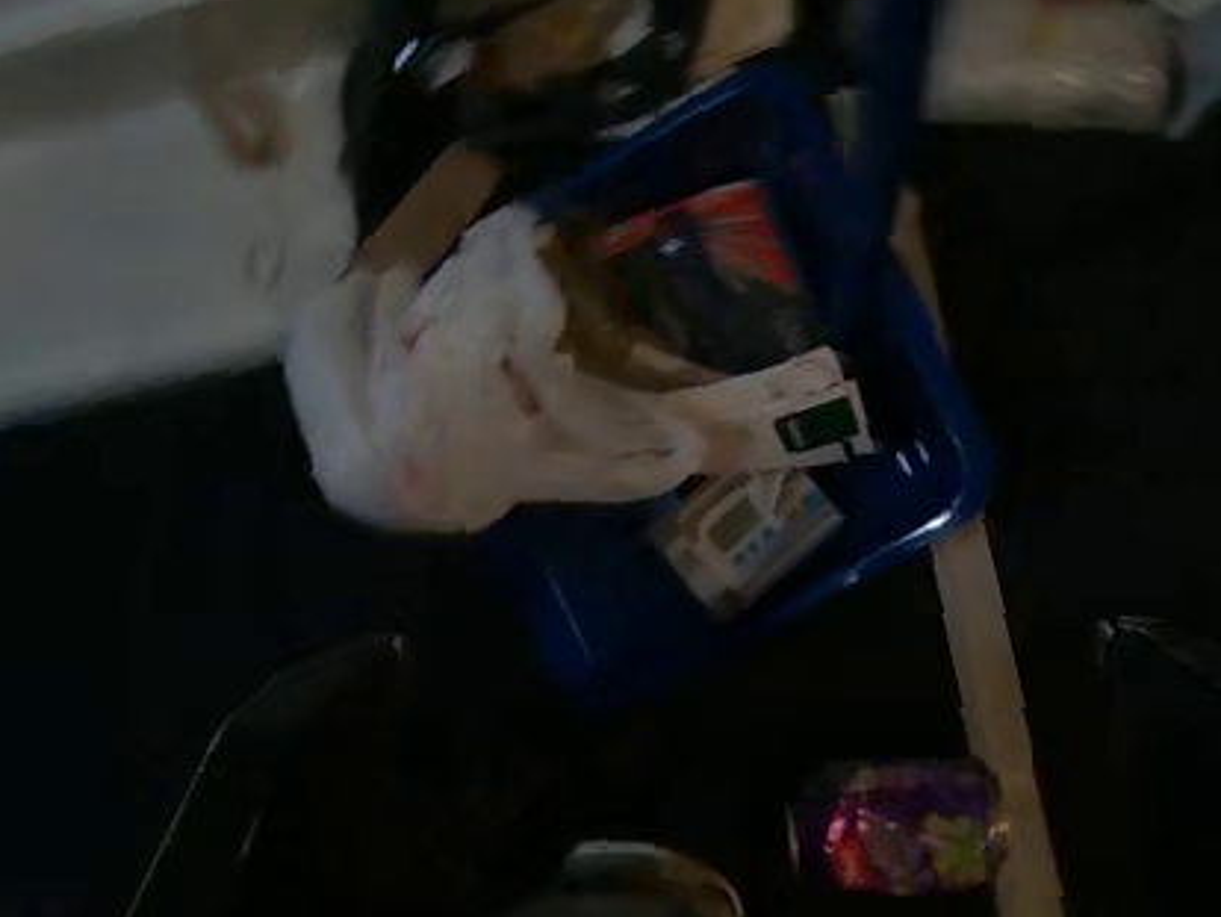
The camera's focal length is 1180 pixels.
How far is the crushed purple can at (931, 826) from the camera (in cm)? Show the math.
Actual span ~ 10.5 cm
Endpoints: (792, 831), (1007, 824)
Apparent span = sqrt((1007 - 792)**2 + (831 - 824)**2) = 215 px
Distance from the camera = focal length * actual span / apparent span = 1180 * 10.5 / 215 = 57.6 cm
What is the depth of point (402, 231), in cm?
73.5
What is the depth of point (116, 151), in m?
0.77
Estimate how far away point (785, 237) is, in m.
0.63
